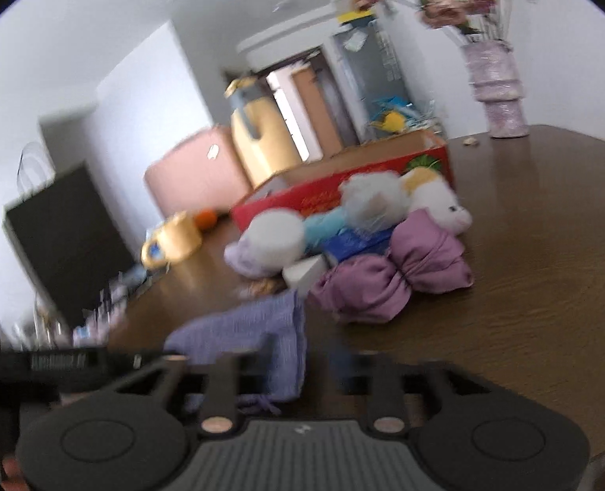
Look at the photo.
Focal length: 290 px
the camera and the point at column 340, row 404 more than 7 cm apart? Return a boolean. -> true
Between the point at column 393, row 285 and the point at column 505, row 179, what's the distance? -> 30.0 cm or so.
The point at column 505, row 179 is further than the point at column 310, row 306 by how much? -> Approximately 8.1 cm.
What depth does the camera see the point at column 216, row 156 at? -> Approximately 71.9 cm.
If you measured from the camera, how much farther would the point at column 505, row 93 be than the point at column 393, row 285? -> 28.6 cm.
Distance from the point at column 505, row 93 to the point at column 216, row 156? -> Looks like 73.0 cm.
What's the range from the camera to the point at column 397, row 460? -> About 4.2 cm from the camera.
